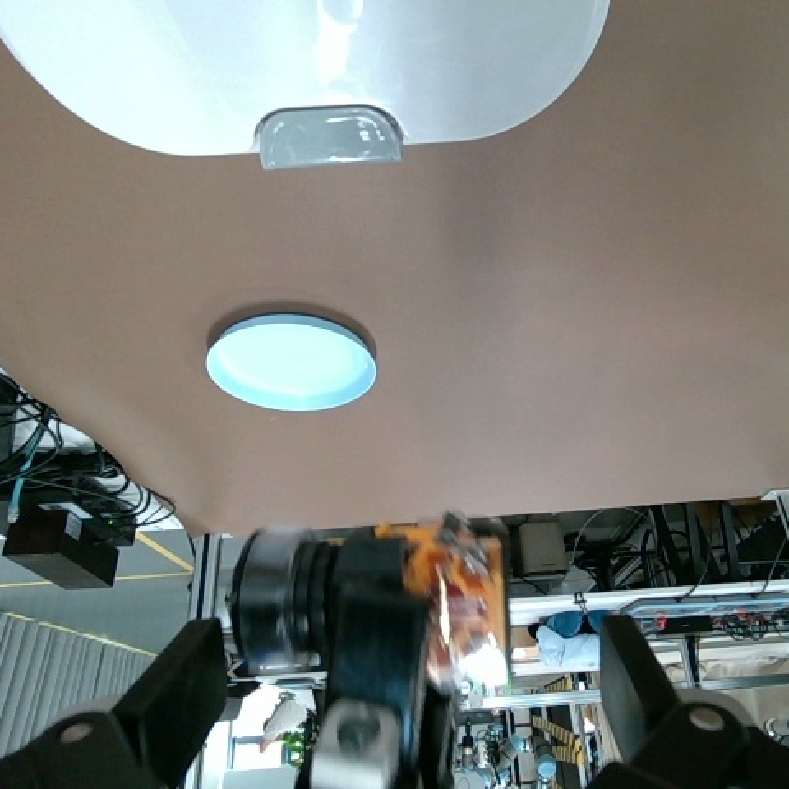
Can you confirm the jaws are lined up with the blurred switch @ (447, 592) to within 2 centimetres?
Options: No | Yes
No
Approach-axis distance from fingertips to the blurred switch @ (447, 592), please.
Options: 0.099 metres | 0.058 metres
0.099 metres
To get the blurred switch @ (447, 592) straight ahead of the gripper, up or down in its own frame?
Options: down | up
down
